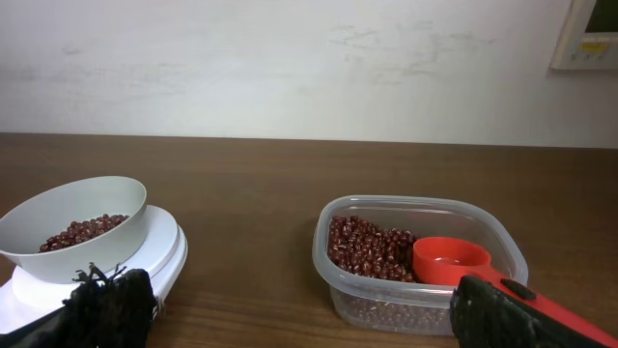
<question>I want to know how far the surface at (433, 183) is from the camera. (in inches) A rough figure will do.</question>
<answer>19 inches</answer>
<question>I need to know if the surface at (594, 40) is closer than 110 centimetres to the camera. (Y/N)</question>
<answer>Y</answer>
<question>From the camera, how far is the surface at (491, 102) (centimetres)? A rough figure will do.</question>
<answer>55 centimetres</answer>
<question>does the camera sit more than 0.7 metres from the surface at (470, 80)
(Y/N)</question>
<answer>N</answer>
